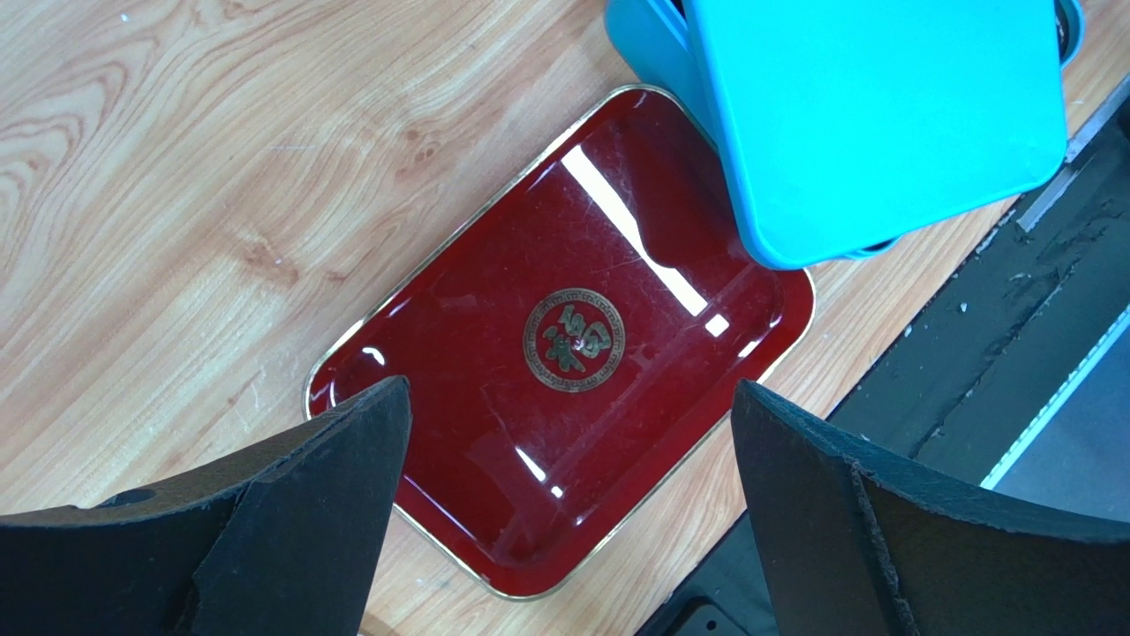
Sliding the gold emblem away from the blue lid? Push it left or right, as the camera sees it? Answer: left
If the arm is centered on the gold emblem and needs to be centered on the blue lid, does it move left or right in the camera view? Answer: right
A scan reads the image's pixels row by row starting from the bottom. Which does it reach first, the gold emblem or the blue lid? Answer: the gold emblem
